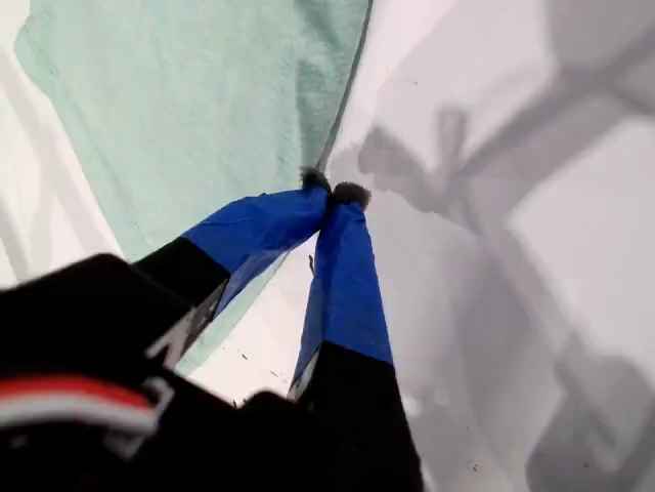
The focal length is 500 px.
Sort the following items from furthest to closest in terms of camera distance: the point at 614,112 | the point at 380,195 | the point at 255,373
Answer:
the point at 255,373, the point at 380,195, the point at 614,112

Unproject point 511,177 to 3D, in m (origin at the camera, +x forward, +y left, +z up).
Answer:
(0.140, -0.052, 0.019)

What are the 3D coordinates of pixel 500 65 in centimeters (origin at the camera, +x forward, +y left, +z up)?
(13.2, -4.6, 4.7)

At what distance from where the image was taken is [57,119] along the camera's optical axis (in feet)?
0.933

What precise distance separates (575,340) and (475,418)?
4.8 centimetres

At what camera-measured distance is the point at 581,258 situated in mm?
136

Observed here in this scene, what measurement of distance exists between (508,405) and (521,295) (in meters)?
0.040

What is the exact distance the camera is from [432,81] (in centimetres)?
14.4

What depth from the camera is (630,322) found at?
134 millimetres

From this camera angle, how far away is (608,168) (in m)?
0.125

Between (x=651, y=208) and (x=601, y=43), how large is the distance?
41 millimetres

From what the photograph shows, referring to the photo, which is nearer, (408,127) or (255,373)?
(408,127)

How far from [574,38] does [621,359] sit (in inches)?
3.34

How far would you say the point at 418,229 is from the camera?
0.164 meters

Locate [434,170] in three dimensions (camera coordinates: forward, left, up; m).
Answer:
(0.153, -0.034, 0.023)

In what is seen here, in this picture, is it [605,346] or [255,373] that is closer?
[605,346]

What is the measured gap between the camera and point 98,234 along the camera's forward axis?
290mm

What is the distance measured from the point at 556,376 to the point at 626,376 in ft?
0.061

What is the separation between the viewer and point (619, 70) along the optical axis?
0.116m

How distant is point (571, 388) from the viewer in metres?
0.149

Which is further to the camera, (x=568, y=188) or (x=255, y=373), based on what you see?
(x=255, y=373)

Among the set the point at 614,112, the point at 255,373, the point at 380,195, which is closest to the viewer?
the point at 614,112

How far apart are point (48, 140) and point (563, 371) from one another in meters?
0.294
